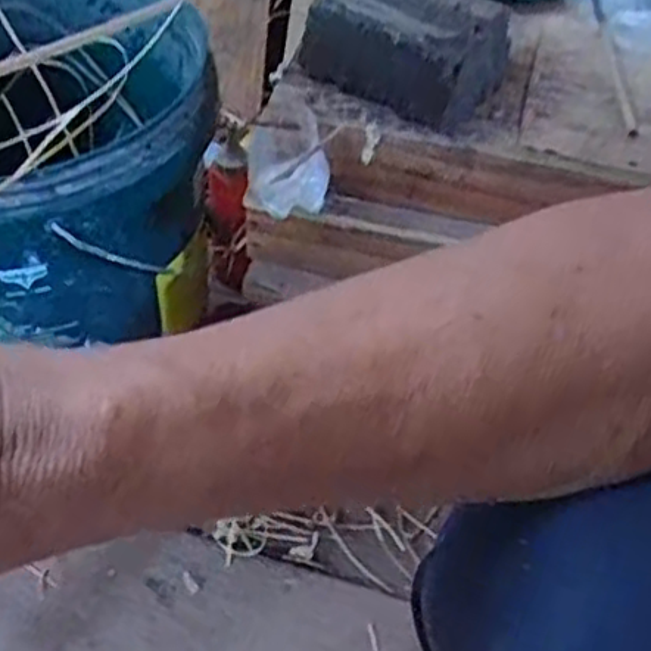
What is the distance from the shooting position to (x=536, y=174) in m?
0.581

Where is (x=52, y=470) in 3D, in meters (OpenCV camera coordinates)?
(-0.051, 0.027, 0.166)

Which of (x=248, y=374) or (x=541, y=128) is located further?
(x=541, y=128)

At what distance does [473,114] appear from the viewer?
589 millimetres

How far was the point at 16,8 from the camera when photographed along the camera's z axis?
729mm

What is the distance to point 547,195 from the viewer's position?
1.956 feet

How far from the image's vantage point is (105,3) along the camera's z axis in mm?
732

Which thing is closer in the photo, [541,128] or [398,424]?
[398,424]

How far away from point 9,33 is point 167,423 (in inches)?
24.31

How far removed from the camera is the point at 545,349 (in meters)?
0.214

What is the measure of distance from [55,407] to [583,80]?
54.0cm

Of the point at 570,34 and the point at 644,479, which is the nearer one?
the point at 644,479

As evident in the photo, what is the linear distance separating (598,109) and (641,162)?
0.054 meters

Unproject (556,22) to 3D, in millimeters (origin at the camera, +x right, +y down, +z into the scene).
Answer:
(171, -224, 671)

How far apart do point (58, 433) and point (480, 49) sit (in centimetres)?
46.6

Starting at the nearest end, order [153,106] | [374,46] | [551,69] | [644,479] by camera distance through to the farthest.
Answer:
[644,479] < [374,46] < [551,69] < [153,106]

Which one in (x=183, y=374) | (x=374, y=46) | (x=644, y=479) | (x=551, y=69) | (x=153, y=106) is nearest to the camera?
(x=183, y=374)

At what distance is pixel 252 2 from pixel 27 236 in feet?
1.959

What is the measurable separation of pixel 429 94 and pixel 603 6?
0.185m

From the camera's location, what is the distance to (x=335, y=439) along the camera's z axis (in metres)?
0.195

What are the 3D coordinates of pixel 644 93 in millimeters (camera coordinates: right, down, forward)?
(220, -160, 627)

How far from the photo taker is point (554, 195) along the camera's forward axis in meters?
0.594

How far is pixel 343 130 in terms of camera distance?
0.581m
